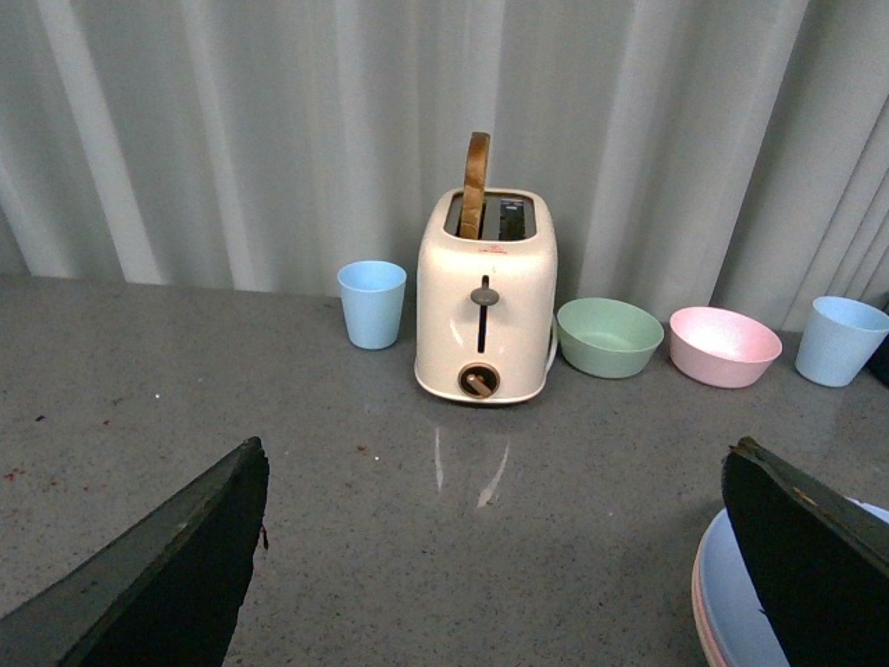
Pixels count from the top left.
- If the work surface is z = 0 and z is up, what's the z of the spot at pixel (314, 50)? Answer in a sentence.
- The spot at pixel (314, 50) is 306 mm above the work surface.
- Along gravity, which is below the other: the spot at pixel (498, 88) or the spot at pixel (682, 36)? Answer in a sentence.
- Of the spot at pixel (498, 88) and the spot at pixel (682, 36), the spot at pixel (498, 88) is lower.
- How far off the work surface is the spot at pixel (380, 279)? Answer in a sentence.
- Relative to the work surface, the height of the spot at pixel (380, 279) is 66 mm.
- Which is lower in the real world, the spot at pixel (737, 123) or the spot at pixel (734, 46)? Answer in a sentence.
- The one that's lower is the spot at pixel (737, 123).
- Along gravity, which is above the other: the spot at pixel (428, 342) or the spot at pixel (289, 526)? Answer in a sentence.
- Of the spot at pixel (428, 342) and the spot at pixel (289, 526), the spot at pixel (428, 342) is higher.
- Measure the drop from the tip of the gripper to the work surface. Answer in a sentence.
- The fingertips are 272 mm off the work surface.
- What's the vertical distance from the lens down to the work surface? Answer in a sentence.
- The camera is 342 mm above the work surface.
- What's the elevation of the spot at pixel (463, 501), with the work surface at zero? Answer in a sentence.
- Measured up from the work surface, the spot at pixel (463, 501) is at 0 mm.
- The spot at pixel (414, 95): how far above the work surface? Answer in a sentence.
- Relative to the work surface, the height of the spot at pixel (414, 95) is 262 mm.
